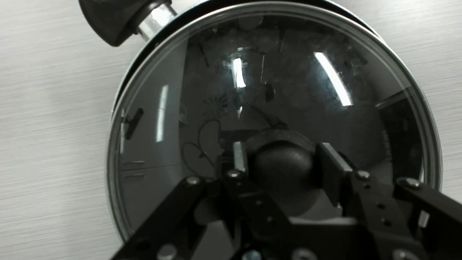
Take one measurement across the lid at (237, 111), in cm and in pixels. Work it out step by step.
Physical size ≈ 23.2 cm
Endpoints: (110, 132), (415, 83)
Size in the image = √((415 - 110)² + (132 - 83)²) = 309 px
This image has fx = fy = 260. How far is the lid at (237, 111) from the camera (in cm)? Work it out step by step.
Depth = focal length · physical size / size in the image = 260 · 23.2 / 309 = 19.5 cm
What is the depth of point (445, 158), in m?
0.319
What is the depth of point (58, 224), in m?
0.325
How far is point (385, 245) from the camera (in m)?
0.078
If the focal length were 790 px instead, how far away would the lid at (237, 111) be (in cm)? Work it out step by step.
Depth = focal length · physical size / size in the image = 790 · 23.2 / 309 = 59.3 cm
